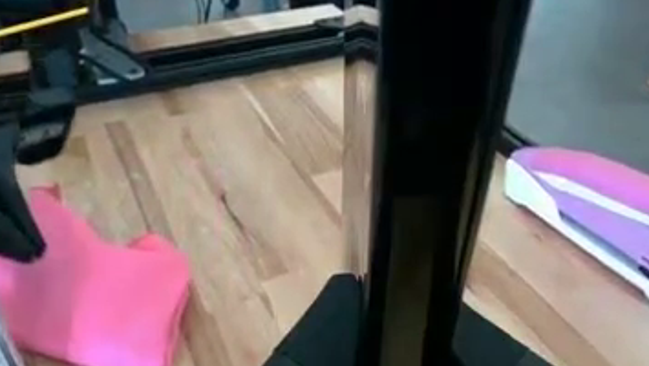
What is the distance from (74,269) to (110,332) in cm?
5.1

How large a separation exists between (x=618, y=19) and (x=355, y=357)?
3.809 meters

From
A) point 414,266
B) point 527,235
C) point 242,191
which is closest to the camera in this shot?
point 414,266

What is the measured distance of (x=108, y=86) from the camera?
661 millimetres

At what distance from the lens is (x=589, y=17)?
11.125 ft

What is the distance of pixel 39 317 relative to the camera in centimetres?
37.2

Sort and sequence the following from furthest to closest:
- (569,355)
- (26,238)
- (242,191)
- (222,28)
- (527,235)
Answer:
(222,28) → (242,191) → (527,235) → (569,355) → (26,238)

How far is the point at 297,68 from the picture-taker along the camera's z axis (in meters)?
0.736

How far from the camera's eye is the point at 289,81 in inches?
27.81

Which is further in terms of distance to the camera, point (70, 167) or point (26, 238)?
point (70, 167)

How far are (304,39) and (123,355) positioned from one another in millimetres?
519

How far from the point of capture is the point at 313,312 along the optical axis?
0.278 feet

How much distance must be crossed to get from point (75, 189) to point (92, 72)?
0.202 metres

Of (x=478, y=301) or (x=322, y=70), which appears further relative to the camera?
(x=322, y=70)

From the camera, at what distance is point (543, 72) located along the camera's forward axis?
2.796 m

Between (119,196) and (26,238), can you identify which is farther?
(119,196)

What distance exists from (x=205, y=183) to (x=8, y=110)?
19.3 centimetres

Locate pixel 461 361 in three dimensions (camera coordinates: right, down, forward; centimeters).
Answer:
(1.7, 2.2, 7.1)

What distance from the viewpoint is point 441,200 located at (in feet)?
0.193

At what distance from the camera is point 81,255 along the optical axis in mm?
389

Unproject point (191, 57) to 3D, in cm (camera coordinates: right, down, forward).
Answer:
(-16.1, -15.1, 72.6)

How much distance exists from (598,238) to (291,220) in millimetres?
240

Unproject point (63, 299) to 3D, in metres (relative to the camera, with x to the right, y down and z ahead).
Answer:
(-0.165, 0.073, 0.372)
